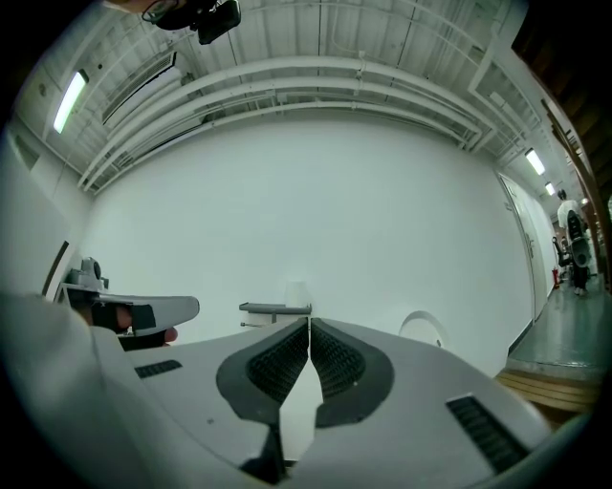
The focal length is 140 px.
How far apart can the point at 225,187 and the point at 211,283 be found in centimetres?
58.5

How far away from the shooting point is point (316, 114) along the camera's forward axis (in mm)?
1074

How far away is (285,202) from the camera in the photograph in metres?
0.759

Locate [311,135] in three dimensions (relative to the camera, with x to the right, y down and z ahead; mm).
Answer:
(30, -846, 959)

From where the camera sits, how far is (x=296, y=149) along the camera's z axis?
2.964 feet

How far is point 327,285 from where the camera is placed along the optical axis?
624 millimetres

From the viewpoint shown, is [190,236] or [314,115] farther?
[314,115]

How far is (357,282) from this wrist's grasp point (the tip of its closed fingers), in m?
0.582

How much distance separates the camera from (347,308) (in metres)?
0.591

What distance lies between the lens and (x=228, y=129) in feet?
3.403

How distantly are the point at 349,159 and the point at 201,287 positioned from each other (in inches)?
46.10

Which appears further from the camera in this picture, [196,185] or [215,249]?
[196,185]

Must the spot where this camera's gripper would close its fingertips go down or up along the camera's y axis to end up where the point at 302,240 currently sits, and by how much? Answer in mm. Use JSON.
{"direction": "up", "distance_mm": 73}

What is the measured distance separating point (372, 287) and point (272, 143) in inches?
45.28

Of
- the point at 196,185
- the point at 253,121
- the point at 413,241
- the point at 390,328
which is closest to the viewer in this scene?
the point at 390,328

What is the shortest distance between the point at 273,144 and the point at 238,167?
0.310m

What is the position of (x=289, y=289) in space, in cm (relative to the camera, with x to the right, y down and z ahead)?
(-8.0, 20.2, 61.8)

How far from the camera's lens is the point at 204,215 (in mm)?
755

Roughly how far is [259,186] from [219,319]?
75.0 centimetres

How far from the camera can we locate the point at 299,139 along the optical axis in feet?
3.082

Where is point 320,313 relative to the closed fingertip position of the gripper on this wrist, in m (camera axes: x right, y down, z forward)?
(0.065, 0.249, 0.481)

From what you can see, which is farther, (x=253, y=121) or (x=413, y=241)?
(x=253, y=121)

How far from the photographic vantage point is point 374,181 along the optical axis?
2.653 feet

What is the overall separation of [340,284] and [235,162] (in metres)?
1.032

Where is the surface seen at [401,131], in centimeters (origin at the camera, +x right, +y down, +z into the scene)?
(90.0, -108.8, 102.7)

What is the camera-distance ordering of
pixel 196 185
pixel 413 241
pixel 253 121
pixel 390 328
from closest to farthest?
pixel 390 328, pixel 413 241, pixel 196 185, pixel 253 121

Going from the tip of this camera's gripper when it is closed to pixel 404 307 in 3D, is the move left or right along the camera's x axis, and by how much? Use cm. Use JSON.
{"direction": "right", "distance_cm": 47.2}
